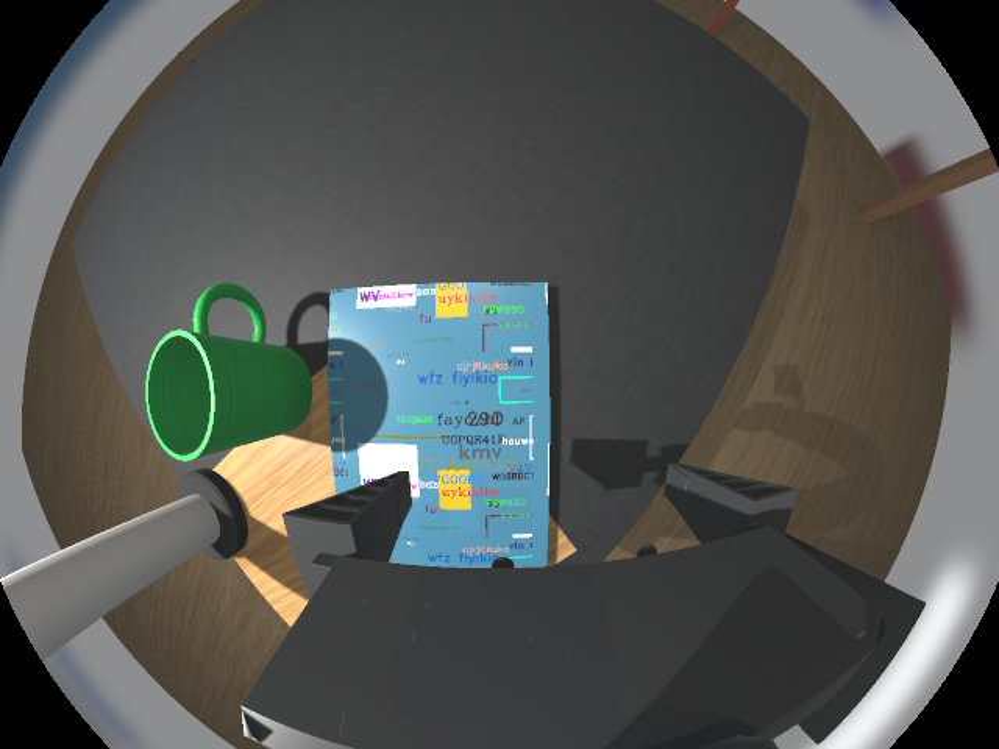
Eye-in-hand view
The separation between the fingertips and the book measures 11.4cm.
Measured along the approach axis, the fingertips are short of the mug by 2.3cm.
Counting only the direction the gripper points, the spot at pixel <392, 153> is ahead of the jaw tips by 13.8cm.
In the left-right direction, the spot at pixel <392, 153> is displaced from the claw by 11.0cm left.
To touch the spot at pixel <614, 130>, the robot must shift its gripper 9.1cm right, 25.9cm up and 15.0cm forward.
